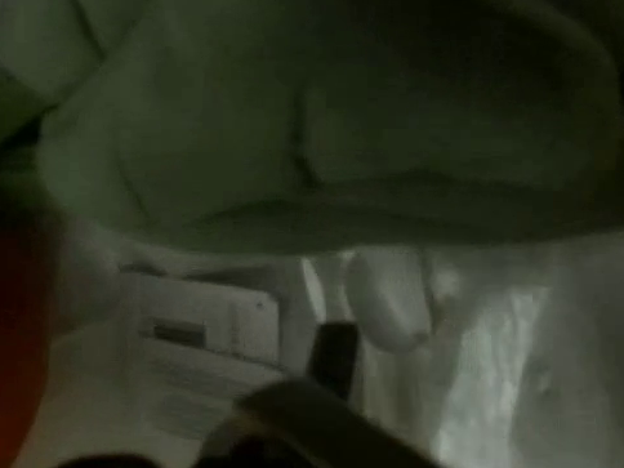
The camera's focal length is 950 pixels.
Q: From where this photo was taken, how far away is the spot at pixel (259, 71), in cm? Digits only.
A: 8.9
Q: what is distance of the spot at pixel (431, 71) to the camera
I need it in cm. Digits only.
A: 8.7
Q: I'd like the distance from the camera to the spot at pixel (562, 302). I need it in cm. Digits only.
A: 13.9
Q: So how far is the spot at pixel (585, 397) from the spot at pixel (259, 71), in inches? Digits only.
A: 3.2
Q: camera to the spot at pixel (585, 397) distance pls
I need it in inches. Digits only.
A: 5.6
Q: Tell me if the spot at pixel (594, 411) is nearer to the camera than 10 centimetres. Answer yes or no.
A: no
